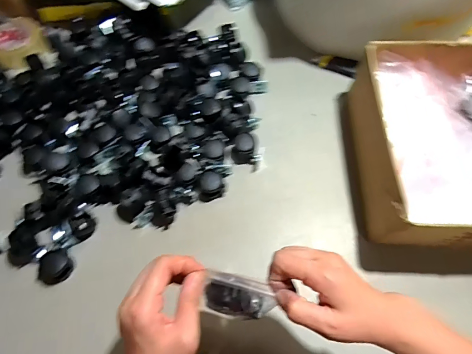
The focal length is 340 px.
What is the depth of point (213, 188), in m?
0.571
